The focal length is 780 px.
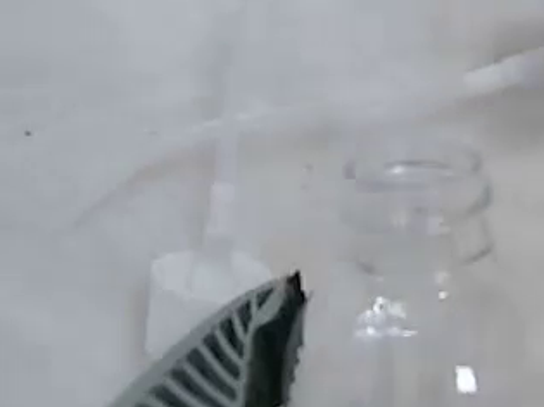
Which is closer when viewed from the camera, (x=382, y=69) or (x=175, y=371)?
(x=175, y=371)

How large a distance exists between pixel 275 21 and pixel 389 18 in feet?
0.07

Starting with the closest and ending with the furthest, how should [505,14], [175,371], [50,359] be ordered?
[175,371] → [505,14] → [50,359]

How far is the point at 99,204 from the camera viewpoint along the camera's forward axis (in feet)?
0.56

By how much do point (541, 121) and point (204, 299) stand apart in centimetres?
7.8

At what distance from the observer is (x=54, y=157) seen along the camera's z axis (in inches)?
6.78

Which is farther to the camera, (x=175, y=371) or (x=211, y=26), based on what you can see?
(x=211, y=26)

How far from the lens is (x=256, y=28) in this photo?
0.506 feet

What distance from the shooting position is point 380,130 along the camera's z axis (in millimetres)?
151

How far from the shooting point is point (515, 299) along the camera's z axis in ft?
0.47

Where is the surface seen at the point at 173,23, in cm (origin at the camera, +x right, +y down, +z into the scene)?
(-1.9, -3.6, 15.9)

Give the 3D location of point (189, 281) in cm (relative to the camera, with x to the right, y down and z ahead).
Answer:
(-1.7, 1.6, 16.8)

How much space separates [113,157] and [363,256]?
60 mm

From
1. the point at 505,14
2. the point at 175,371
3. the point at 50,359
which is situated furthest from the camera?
the point at 50,359

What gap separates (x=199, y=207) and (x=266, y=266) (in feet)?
0.06

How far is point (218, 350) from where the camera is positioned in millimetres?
111

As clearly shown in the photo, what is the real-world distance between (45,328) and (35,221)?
0.078ft

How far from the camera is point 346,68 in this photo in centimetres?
15.1

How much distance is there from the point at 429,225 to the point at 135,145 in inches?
2.55

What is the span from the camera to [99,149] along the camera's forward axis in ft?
0.55

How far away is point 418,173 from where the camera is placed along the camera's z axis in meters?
0.15

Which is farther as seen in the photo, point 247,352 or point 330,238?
point 330,238

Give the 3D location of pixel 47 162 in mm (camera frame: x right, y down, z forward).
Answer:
(-47, -9, 173)
